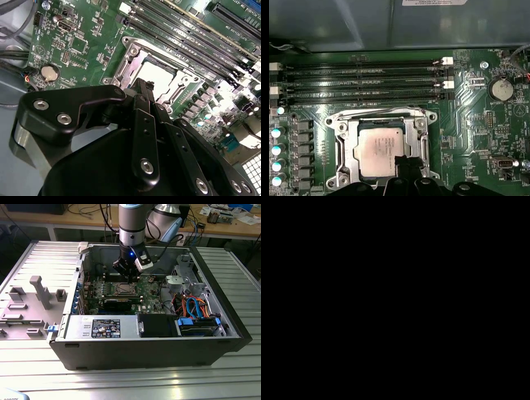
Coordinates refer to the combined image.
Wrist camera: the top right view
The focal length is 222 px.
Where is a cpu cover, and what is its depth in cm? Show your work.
Location: (348, 153)
Edge pixels: (335, 150), (428, 145)
Size in the image = √((428 − 335)² + (150 − 145)²) = 93 px
True size ≈ 8.3 cm
Distance = focal length × true size / size in the image = 222 × 8.3 / 93 = 19.8 cm
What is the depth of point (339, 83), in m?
0.202
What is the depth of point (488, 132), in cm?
20.7
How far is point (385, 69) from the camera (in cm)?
20.4
